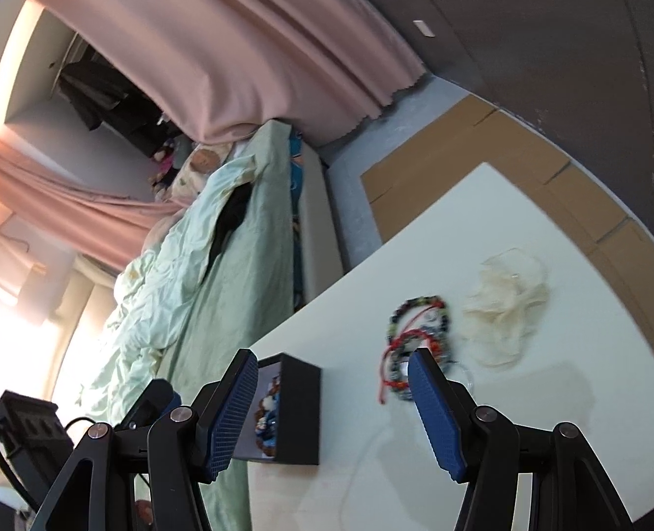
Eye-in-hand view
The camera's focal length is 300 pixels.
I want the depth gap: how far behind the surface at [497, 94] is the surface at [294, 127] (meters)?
0.64 m
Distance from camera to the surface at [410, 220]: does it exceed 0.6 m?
yes
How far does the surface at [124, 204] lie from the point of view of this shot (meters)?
1.69 m
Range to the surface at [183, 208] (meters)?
1.79 m
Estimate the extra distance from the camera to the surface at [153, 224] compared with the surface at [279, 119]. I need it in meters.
0.42 m
